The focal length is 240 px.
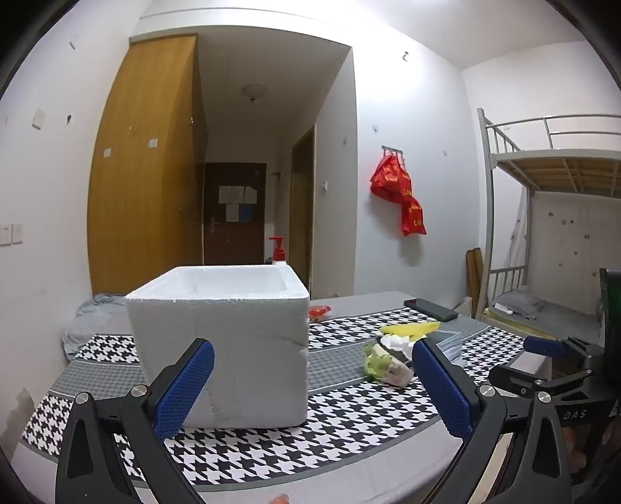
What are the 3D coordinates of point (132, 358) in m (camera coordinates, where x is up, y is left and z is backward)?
(-0.160, 0.326, -0.320)

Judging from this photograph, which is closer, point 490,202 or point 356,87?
point 490,202

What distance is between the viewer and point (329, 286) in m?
2.02

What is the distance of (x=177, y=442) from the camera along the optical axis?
0.583 ft

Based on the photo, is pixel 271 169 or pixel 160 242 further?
pixel 271 169

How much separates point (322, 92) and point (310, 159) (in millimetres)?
767

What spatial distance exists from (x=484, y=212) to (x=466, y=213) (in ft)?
1.02

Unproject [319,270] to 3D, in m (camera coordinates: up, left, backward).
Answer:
(-0.007, -0.066, -2.191)

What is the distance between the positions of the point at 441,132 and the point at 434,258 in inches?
47.38

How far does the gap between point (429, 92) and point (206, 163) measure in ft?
11.05

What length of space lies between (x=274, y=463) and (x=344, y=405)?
0.409 ft

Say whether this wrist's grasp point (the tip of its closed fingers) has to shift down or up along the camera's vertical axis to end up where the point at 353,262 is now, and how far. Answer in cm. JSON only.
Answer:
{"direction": "up", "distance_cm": 8.6}

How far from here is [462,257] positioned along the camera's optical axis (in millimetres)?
2033

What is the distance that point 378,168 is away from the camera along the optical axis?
1491 mm

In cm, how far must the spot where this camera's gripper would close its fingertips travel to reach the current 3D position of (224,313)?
9.5

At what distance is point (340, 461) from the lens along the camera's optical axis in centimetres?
18.0

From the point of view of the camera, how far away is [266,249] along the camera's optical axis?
3995 millimetres

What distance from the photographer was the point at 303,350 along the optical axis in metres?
0.22

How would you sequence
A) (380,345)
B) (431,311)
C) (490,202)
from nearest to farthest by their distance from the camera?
(380,345) < (431,311) < (490,202)

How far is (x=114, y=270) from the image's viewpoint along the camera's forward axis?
1144 millimetres

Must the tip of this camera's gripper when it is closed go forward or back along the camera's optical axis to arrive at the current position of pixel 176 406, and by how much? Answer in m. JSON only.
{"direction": "back", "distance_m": 0.064}

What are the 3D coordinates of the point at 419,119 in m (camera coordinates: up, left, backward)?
(1.301, -0.921, -1.609)

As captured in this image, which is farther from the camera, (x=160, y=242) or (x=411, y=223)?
(x=411, y=223)

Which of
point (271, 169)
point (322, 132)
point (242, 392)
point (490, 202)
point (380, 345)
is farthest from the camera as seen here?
point (271, 169)

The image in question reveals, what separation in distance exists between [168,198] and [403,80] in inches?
84.75

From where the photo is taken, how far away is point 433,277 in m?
1.90

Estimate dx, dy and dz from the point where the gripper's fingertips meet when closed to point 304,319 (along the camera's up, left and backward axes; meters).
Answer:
(-0.009, 0.007, -0.079)
